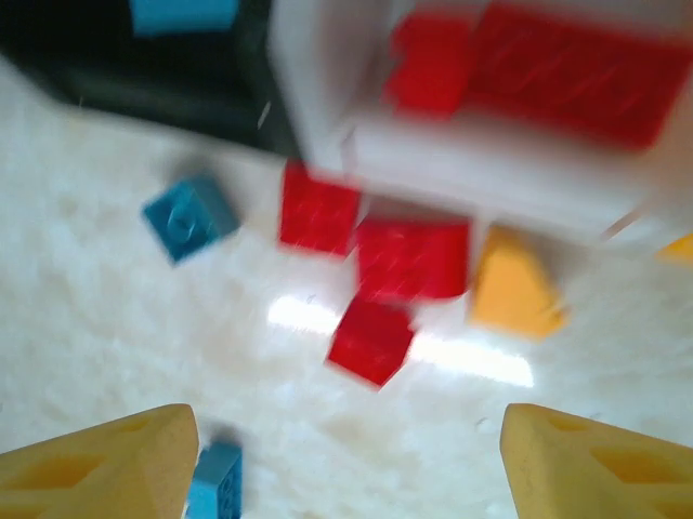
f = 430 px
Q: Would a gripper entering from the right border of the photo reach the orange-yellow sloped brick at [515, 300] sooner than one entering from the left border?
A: yes
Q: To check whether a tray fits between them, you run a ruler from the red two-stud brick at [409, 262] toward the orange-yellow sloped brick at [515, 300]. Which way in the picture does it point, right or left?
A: right
